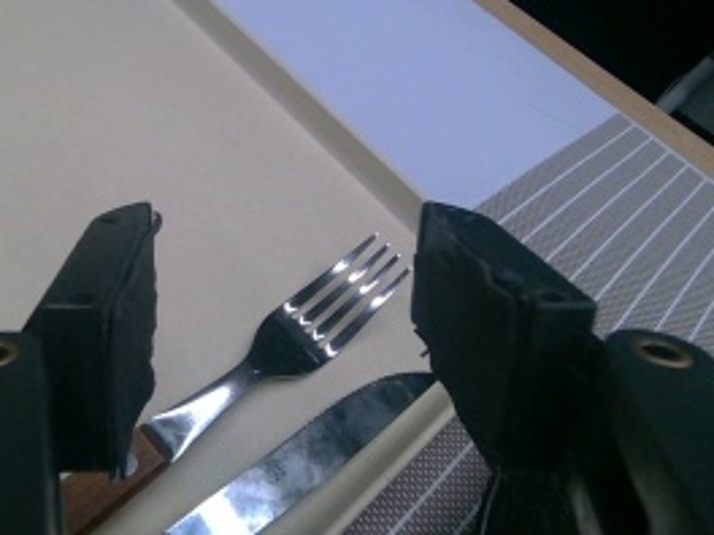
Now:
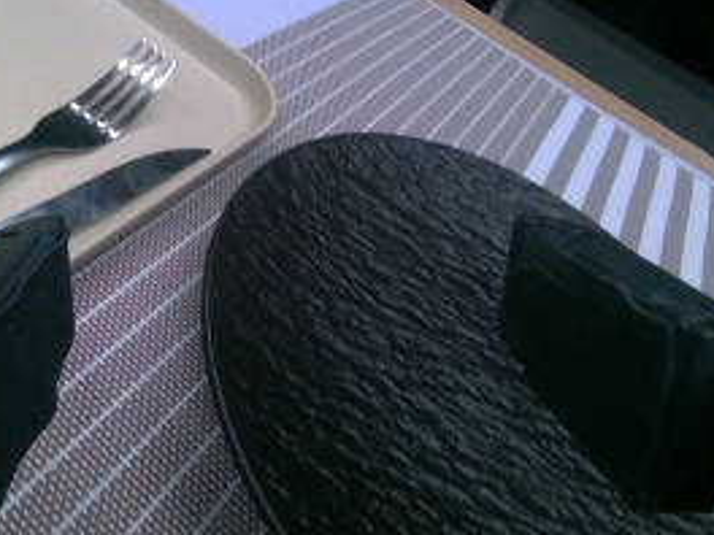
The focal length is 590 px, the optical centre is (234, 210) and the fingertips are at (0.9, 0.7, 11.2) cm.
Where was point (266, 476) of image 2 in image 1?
out of view
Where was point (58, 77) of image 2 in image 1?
[271, 265]
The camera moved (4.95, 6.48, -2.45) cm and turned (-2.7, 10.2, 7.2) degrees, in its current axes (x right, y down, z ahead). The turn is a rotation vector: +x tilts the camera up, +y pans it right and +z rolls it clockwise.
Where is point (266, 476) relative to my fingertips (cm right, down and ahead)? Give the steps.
Same point in image 1: out of view, so can't triangulate
Estimated depth ≈ 14.0 cm
Right of the camera = (x - centre x) * depth / focal length = (266 - 234) * 14.0 / 590 = 0.8 cm
Down from the camera = (y - centre y) * depth / focal length = (476 - 210) * 14.0 / 590 = 6.3 cm
Offset = (right, down, depth) - fingertips = (0.8, 6.3, 14.0) - (0.9, 0.7, 11.2) = (-0.1, 5.6, 2.8) cm
Between the fingers? no
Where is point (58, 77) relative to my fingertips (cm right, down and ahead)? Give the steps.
Same point in image 1: (271, 265)
Lens distortion: small
Without the rotation = (271, 265) rotated by (2.7, -10.2, -7.2) degrees = (171, 239)
Parallax in y = 239 - 77 = 162 px
Pixels from centre = 239 - 210 = 29 px
Depth = (focal length * move down - pixels from centre * move ahead) / parallax = (590 * 6.48 - 29 * (-2.45)) / 162 = (3823.2 - (-71.05)) / 162 = 3894.25 / 162 = 24.0 cm
Right of the camera = (x - centre x) * depth / focal length = (58 - 234) * 24.0 / 590 = -7.2 cm
Down from the camera = (y - centre y) * depth / focal length = (77 - 210) * 24.0 / 590 = -5.4 cm
Offset = (right, down, depth) - fingertips = (-7.2, -5.4, 24.0) - (0.9, 0.7, 11.2) = (-8.1, -6.1, 12.8) cm
Between the fingers? no
